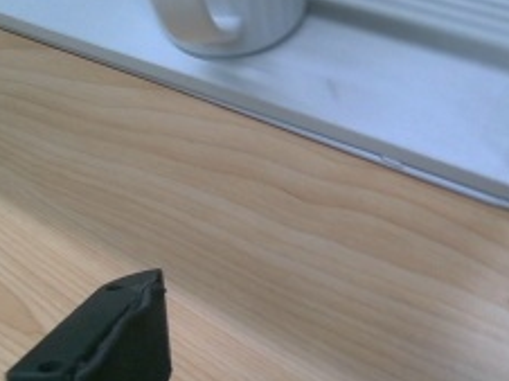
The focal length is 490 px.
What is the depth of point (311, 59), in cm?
24.7
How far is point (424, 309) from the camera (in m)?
0.186
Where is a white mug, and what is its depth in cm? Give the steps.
Pixel: (219, 21)
Edge pixels: (163, 23), (298, 23)
Apparent span = 298 - 163 = 135 px
Physical span ~ 7.1 cm
Distance = focal length * physical span / apparent span = 490 * 7.1 / 135 = 25.8 cm
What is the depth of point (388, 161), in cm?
22.0
